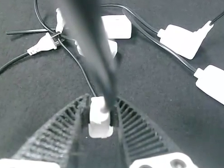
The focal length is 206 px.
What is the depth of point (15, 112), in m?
0.259
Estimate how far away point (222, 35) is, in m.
0.278
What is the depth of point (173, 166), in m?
0.078
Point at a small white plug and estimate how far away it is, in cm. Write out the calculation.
Pixel: (98, 121)
Opposite edges: (89, 117), (110, 117)
Size in the image = 110 - 89 = 21 px
Physical size ~ 1.2 cm
Depth = focal length * physical size / size in the image = 206 * 1.2 / 21 = 11.8 cm
